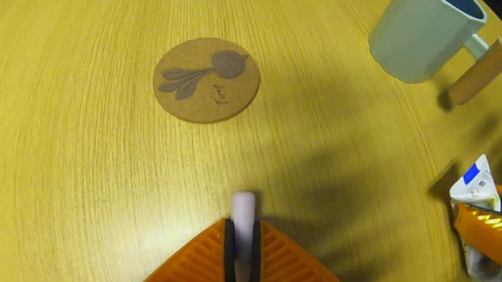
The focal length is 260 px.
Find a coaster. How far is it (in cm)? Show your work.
Pixel: (206, 80)
Opposite edges: (153, 80), (260, 80)
Apparent size = 260 - 153 = 107 px
Real size ≈ 8.9 cm
Distance = focal length · real size / apparent size = 260 · 8.9 / 107 = 21.6 cm
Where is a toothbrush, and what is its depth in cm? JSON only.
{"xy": [244, 213], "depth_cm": 14.2}
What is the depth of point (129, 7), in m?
0.253
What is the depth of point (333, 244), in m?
0.157
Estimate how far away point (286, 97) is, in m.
0.206
